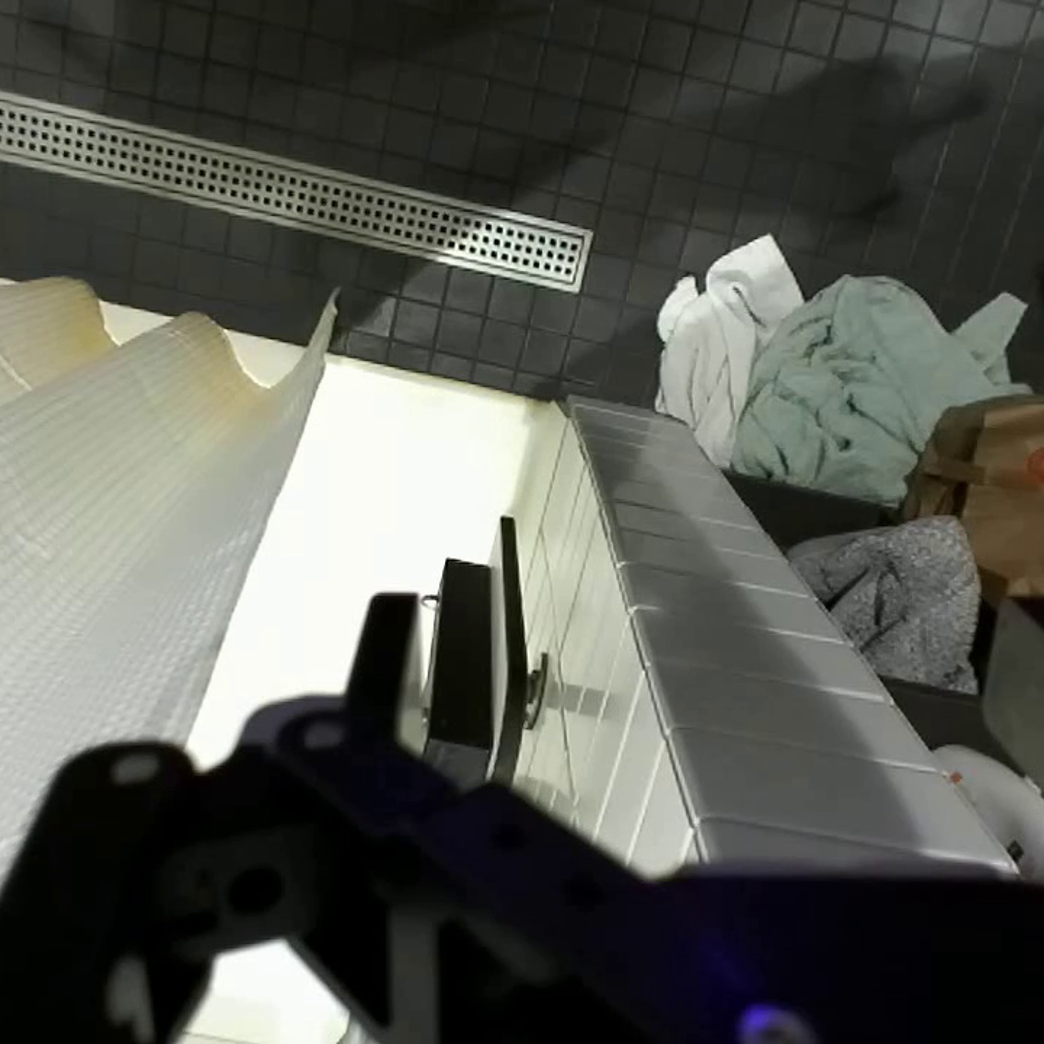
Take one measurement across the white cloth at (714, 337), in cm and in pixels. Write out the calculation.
True span ≈ 12.4 cm
Endpoints: (659, 313), (755, 356)
Span in pixels = sqrt((755 - 659)^2 + (356 - 313)^2) = 105 px
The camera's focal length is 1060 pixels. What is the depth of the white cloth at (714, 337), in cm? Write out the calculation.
Depth = focal length * true span / span in pixels = 1060 * 12.4 / 105 = 125.2 cm
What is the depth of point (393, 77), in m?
1.179
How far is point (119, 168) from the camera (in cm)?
120.5
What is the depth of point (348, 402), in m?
1.297
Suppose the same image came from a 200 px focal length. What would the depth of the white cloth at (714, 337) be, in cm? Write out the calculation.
Depth = focal length * true span / span in pixels = 200 * 12.4 / 105 = 23.6 cm
